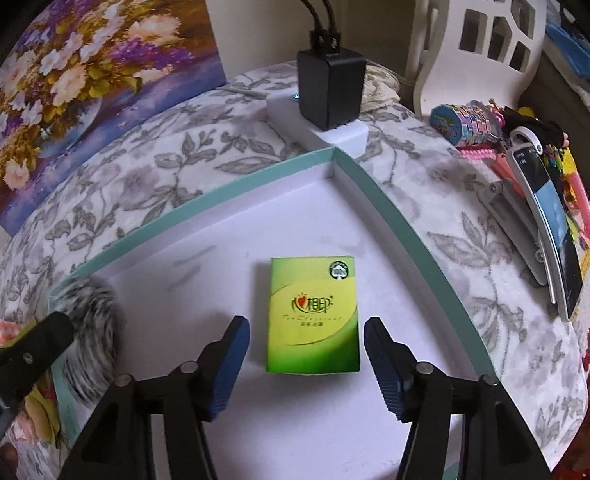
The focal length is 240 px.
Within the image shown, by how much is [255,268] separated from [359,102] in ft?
0.519

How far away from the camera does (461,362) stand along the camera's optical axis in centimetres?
10.9

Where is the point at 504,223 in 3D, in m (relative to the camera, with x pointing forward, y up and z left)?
(0.160, 0.020, -0.194)

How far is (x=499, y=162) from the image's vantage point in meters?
0.208

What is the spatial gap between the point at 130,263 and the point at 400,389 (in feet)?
0.664

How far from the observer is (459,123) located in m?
0.200

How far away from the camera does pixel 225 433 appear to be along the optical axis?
105mm

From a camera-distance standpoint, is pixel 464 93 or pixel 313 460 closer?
pixel 313 460

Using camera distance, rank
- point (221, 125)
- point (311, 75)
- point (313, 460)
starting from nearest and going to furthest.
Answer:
point (313, 460)
point (311, 75)
point (221, 125)

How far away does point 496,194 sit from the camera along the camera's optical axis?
0.549 feet

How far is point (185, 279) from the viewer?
0.158m

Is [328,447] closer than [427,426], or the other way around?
[427,426]

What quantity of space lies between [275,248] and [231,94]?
27.4cm

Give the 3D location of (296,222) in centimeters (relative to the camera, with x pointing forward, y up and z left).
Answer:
(17.5, 1.3, -0.1)

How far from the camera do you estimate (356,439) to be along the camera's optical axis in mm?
99

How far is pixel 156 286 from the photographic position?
6.17 inches

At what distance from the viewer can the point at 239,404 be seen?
0.378 ft

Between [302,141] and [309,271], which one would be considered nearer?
[309,271]

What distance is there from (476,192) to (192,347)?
0.276m

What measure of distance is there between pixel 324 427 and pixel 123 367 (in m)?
0.149

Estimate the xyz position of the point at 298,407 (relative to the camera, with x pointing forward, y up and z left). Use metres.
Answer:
(0.113, -0.095, -0.001)

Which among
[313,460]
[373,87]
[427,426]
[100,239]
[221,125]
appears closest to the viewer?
[427,426]

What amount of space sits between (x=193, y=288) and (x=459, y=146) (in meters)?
0.310
